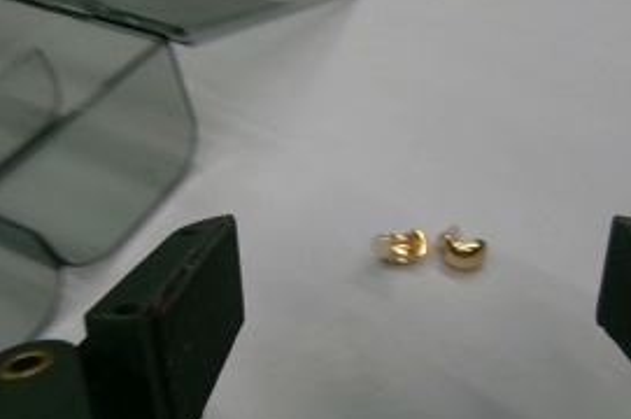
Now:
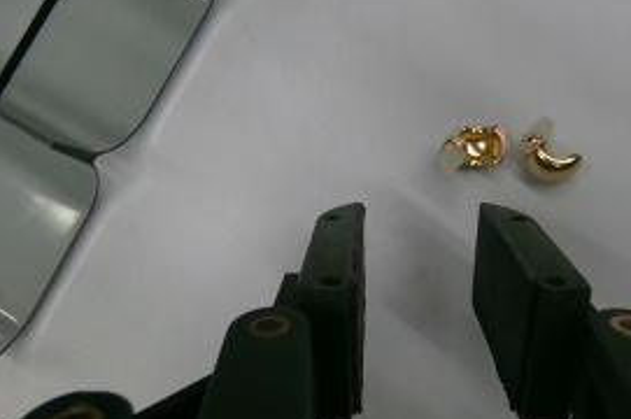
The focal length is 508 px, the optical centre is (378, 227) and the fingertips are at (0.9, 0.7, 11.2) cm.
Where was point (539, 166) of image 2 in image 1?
[453, 255]
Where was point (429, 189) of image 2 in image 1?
[366, 286]
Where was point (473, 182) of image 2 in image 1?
[403, 278]
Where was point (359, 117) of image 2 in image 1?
[302, 237]
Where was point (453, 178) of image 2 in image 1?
[385, 275]
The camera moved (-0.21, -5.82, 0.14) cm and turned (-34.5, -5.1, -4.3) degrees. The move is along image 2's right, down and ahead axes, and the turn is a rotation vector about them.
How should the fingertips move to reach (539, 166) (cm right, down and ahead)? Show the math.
Match in image 1: (453, 255)
Lens distortion: small
With the camera's turn undone = (453, 255) rotated by (34.5, 5.1, 4.3) degrees = (528, -76)
Parallax in y = -76 - 166 = -242 px
Pixels from centre = -76 - 227 = -303 px
Depth = (focal length × move down - pixels from centre × move ahead) / parallax = (508 × (-5.82) - (-303) × 0.14) / (-242) = (-2956.56 - (-42.42)) / (-242) = -2914.14 / (-242) = 12.0 cm
Right of the camera = (x - centre x) × depth / focal length = (539 - 378) × 12.0 / 508 = 3.8 cm
Down from the camera = (y - centre y) × depth / focal length = (166 - 227) × 12.0 / 508 = -1.4 cm
Offset = (right, down, depth) - fingertips = (3.8, -1.4, 12.0) - (0.9, 0.7, 11.2) = (2.9, -2.1, 0.8) cm
Would the fingertips close on that exact spot? maybe
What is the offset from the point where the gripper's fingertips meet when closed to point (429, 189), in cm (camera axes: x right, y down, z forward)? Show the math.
Match in image 1: (366, 286)
Lens distortion: small
With the camera's turn undone = (366, 286) rotated by (34.5, 5.1, 4.3) degrees = (422, -41)
Parallax in y = -41 - 189 = -230 px
Pixels from centre = -41 - 227 = -268 px
Depth = (focal length × move down - pixels from centre × move ahead) / parallax = (508 × (-5.82) - (-268) × 0.14) / (-230) = (-2956.56 - (-37.52)) / (-230) = -2919.04 / (-230) = 12.7 cm
Right of the camera = (x - centre x) × depth / focal length = (429 - 378) × 12.7 / 508 = 1.3 cm
Down from the camera = (y - centre y) × depth / focal length = (189 - 227) × 12.7 / 508 = -0.9 cm
Offset = (right, down, depth) - fingertips = (1.3, -0.9, 12.7) - (0.9, 0.7, 11.2) = (0.4, -1.6, 1.5) cm
Would the fingertips close on that exact spot? no
